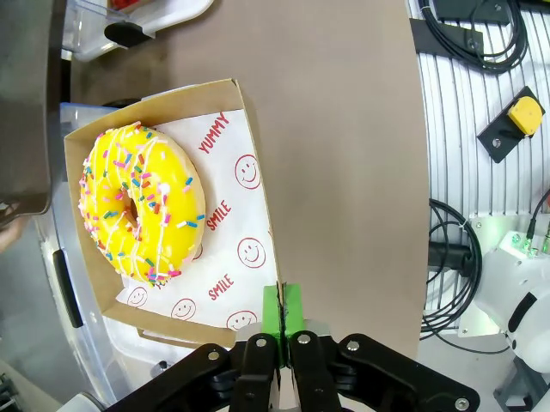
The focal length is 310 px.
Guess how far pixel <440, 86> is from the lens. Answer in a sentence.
The distance from the camera to pixel <440, 86> is 44.6 cm.
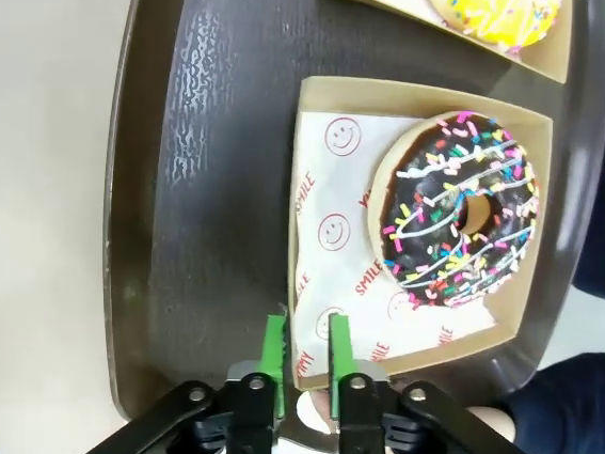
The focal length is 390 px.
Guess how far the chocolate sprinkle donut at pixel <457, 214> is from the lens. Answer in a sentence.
The distance from the camera to the chocolate sprinkle donut at pixel <457, 214> is 15.6 cm.
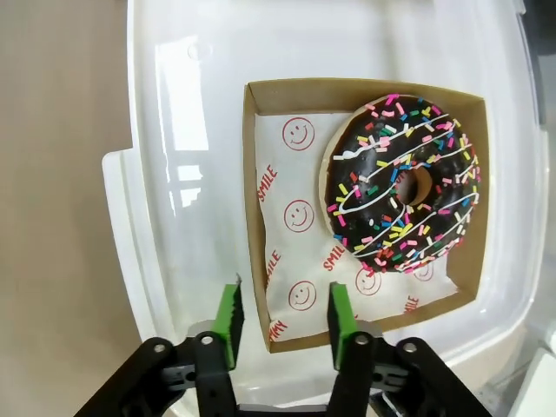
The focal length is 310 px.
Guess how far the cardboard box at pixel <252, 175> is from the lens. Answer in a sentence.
The distance from the camera to the cardboard box at pixel <252, 175> is 15.1 cm.
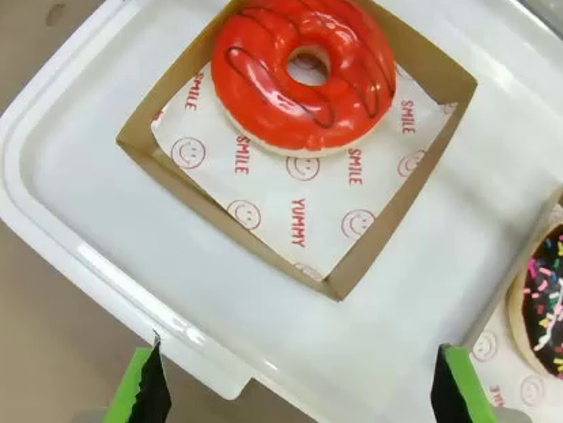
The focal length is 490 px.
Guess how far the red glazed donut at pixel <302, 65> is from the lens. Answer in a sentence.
The distance from the camera to the red glazed donut at pixel <302, 65> is 25.6 cm.
